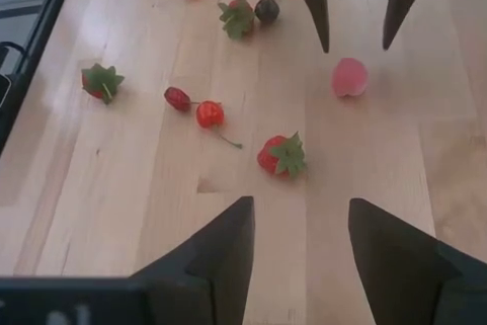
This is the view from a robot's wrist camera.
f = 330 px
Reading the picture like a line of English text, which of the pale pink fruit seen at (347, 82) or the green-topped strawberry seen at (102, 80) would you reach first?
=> The green-topped strawberry.
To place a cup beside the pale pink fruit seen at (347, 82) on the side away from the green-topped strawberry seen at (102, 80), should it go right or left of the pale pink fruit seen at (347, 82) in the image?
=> Right.
